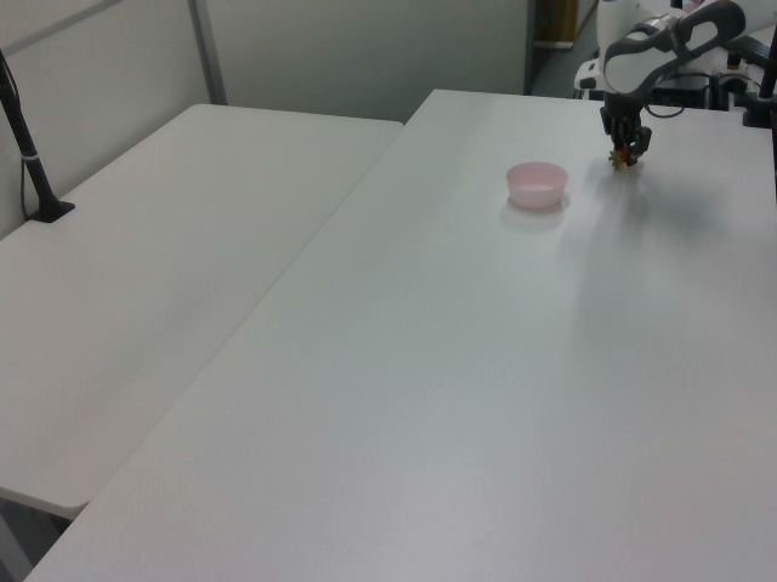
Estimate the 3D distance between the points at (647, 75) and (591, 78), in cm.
19.6
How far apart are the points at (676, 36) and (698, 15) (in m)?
0.046
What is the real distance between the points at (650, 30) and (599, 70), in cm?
16.0
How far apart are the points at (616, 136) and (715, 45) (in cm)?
40.6
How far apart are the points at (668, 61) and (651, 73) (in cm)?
3.6
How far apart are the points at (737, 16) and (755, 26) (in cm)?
3.3
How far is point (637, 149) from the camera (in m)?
1.437
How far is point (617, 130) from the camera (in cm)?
148.4
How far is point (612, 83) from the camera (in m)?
1.241
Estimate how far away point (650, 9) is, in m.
1.242
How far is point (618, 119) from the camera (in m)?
1.452
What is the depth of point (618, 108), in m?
1.398
